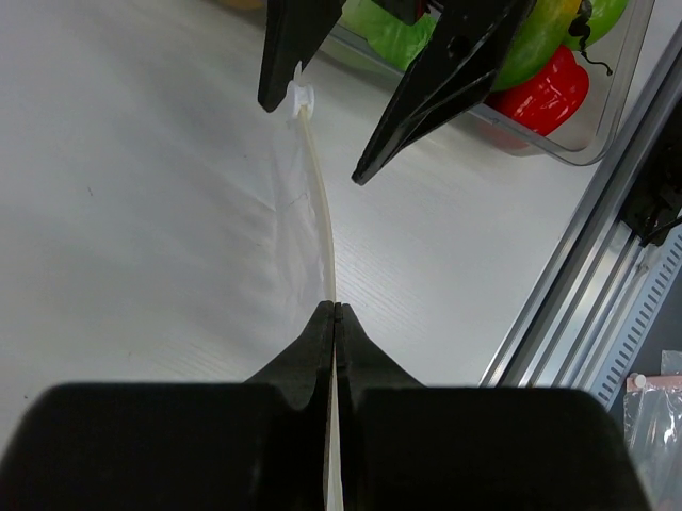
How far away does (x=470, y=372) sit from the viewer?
0.425 meters

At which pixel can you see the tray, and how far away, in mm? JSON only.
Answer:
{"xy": [564, 154], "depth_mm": 351}

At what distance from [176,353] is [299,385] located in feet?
0.978

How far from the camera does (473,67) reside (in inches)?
7.18

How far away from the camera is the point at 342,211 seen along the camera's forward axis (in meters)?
0.382

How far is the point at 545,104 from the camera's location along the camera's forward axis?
1.204 feet

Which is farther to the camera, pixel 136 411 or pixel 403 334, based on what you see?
pixel 403 334

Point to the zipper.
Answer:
(323, 224)

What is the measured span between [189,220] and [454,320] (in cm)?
26.8

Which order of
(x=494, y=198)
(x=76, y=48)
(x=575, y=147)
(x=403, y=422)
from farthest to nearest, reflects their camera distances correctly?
(x=494, y=198) > (x=575, y=147) > (x=76, y=48) > (x=403, y=422)

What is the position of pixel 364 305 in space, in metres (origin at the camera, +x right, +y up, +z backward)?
(0.021, -0.043, -0.390)

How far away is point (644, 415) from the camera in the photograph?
48.7 cm

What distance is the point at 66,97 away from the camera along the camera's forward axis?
0.316 m

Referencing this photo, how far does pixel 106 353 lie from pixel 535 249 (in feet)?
1.388

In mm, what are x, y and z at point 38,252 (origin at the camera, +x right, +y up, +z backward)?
(-230, 5, -311)

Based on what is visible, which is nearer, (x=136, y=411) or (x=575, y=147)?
(x=136, y=411)

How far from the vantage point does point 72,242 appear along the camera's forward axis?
1.043 ft

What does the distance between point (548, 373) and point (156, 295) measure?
0.408 meters

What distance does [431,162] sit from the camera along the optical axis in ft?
1.339
